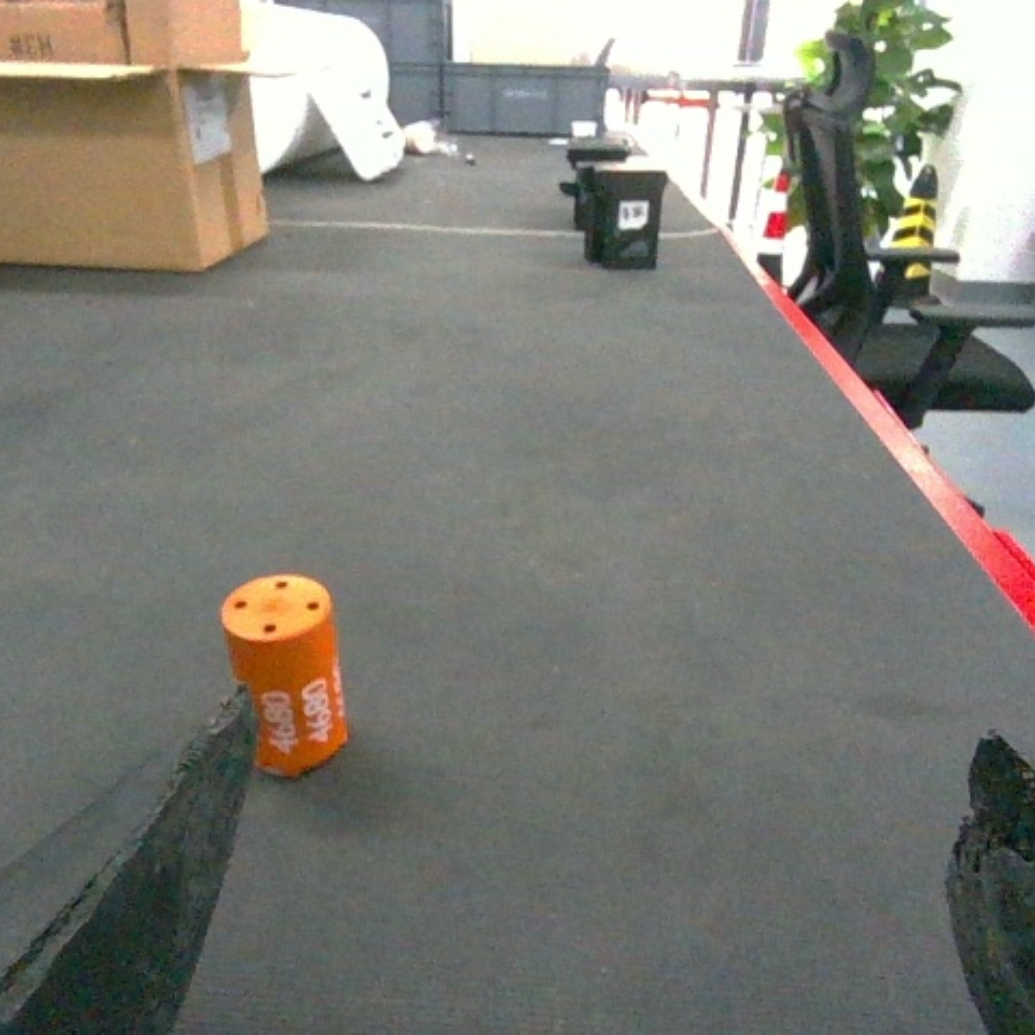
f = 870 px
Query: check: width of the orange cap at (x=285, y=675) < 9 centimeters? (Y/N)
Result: Y
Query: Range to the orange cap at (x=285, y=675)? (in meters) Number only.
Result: 0.354
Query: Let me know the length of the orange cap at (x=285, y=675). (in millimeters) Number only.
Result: 87
